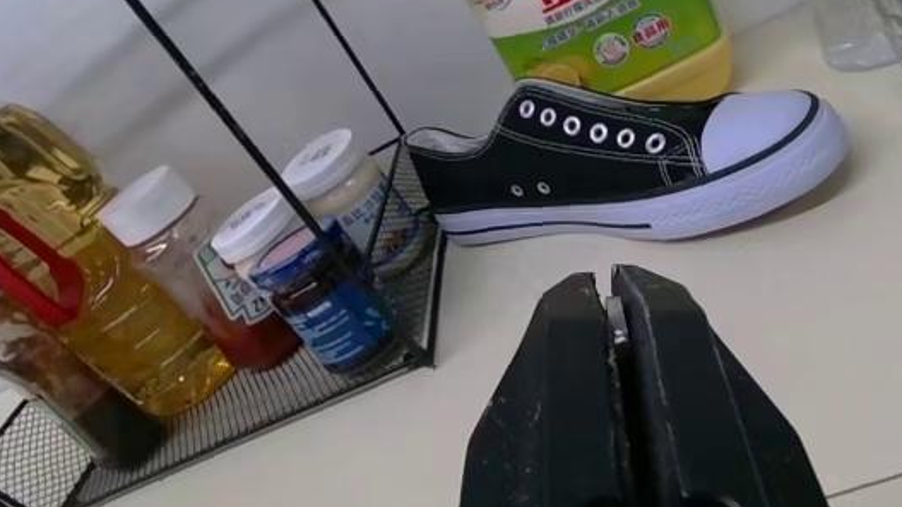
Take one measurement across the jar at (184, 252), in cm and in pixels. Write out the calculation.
True span ≈ 14.9 cm
Edges: (131, 185), (274, 365)
Span in the image = √((274 − 131)² + (365 − 185)²) = 230 px
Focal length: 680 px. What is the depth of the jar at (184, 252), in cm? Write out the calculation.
Distance = focal length × true span / span in the image = 680 × 14.9 / 230 = 44.1 cm
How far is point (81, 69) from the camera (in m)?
0.549
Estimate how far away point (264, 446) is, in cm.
40.1
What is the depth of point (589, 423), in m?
0.066
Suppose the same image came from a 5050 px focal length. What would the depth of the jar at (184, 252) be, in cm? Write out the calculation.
Distance = focal length × true span / span in the image = 5050 × 14.9 / 230 = 327.2 cm
